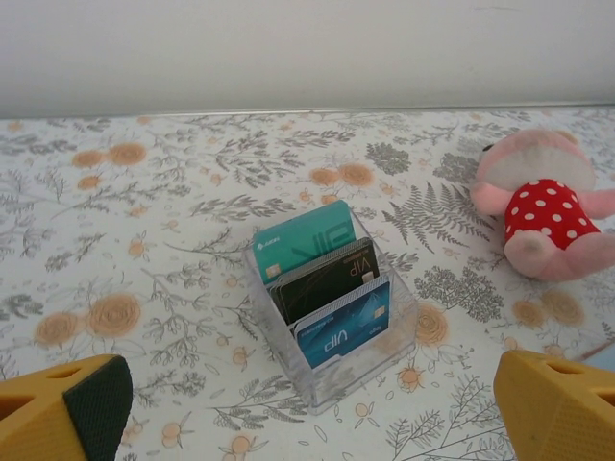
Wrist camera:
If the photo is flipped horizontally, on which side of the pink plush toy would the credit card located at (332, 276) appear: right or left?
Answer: right
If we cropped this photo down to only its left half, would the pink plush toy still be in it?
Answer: no
